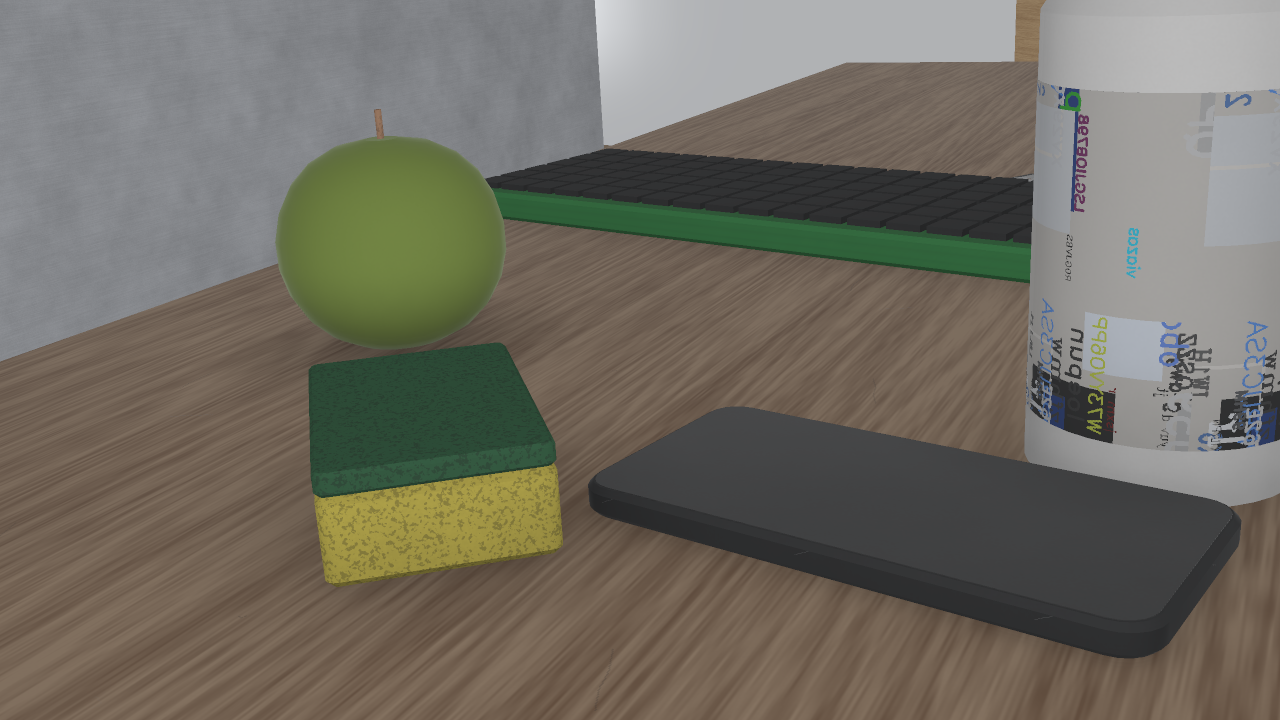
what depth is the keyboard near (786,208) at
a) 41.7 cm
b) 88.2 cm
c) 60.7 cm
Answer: c
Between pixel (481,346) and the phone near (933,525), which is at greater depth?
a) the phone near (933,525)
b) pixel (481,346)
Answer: b
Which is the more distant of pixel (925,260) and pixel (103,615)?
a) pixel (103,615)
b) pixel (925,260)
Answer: b
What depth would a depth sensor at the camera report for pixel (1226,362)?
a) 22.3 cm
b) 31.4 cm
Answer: b
